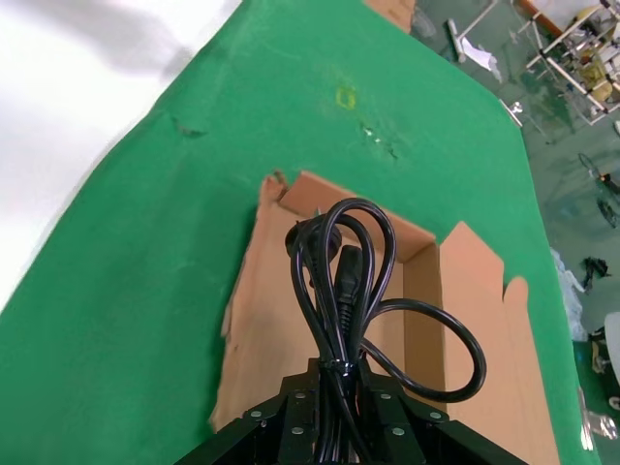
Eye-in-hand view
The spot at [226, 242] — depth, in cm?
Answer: 35.4 cm
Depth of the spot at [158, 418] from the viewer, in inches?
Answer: 10.5 in
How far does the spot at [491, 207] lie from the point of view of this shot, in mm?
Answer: 623 mm
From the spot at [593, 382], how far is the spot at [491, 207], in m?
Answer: 1.914 m
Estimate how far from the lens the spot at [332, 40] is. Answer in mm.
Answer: 604 mm
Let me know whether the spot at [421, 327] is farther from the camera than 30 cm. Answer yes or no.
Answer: Yes
